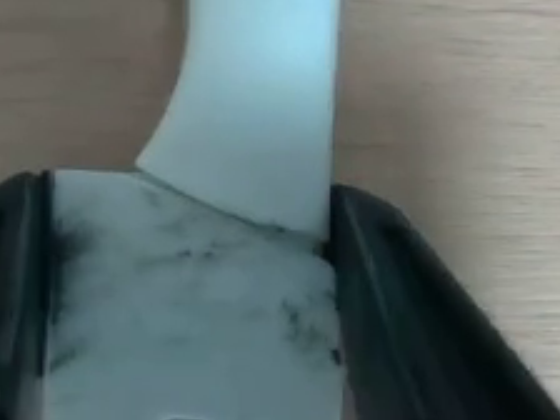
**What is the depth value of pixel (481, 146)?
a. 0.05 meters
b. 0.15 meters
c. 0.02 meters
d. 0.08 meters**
b

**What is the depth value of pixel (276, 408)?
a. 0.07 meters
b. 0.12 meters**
b

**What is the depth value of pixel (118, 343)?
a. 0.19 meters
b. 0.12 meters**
b

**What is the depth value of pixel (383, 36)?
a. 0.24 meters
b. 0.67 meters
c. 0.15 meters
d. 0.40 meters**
c

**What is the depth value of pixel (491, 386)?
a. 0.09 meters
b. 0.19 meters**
a

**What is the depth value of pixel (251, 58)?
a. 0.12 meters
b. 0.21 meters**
a

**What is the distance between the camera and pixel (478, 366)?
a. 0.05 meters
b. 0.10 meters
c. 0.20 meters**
b

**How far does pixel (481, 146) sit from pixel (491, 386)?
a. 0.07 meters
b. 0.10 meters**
a

